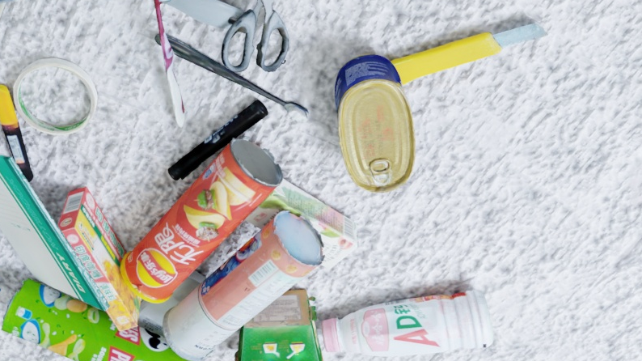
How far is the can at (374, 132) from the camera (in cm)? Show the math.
Edges: (368, 54), (382, 191)
Actual span parallel to the image plane ≈ 13.9 cm
Apparent span = sqrt((382 - 368)^2 + (191 - 54)^2) = 138 px
Focal length ≈ 740 px
Distance = focal length * actual span / apparent span = 740 * 13.9 / 138 = 74.5 cm
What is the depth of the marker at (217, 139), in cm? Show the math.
Edges: (171, 177), (264, 105)
Actual span parallel to the image plane ≈ 12.7 cm
Apparent span = sqrt((264 - 171)^2 + (177 - 105)^2) = 118 px
Distance = focal length * actual span / apparent span = 740 * 12.7 / 118 = 79.6 cm
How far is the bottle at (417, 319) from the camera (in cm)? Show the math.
Edges: (320, 336), (489, 318)
Actual span parallel to the image plane ≈ 20.6 cm
Apparent span = sqrt((489 - 320)^2 + (336 - 318)^2) = 170 px
Distance = focal length * actual span / apparent span = 740 * 20.6 / 170 = 89.7 cm
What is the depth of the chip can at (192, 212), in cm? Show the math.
Edges: (267, 151), (132, 288)
Actual span parallel to the image plane ≈ 21.1 cm
Apparent span = sqrt((267 - 132)^2 + (288 - 151)^2) = 192 px
Distance = focal length * actual span / apparent span = 740 * 21.1 / 192 = 81.3 cm
